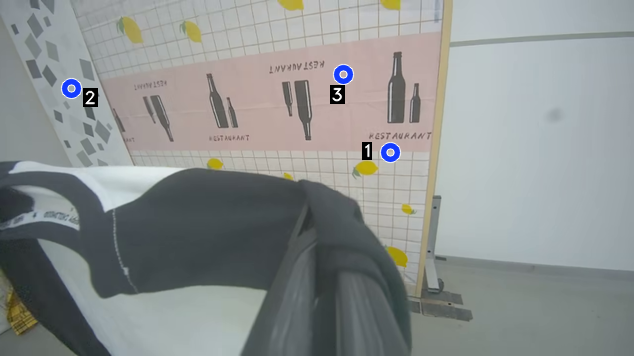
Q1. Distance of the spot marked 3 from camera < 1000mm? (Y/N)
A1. Y

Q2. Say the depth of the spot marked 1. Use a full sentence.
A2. The depth at the spot marked 1 is 745mm.

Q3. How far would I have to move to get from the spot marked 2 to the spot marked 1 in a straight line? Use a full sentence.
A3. Between the spot marked 2 and the spot marked 1, the distance is 1388mm.

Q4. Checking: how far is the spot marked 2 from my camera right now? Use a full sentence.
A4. The spot marked 2 appears at a camera distance of 1038mm.

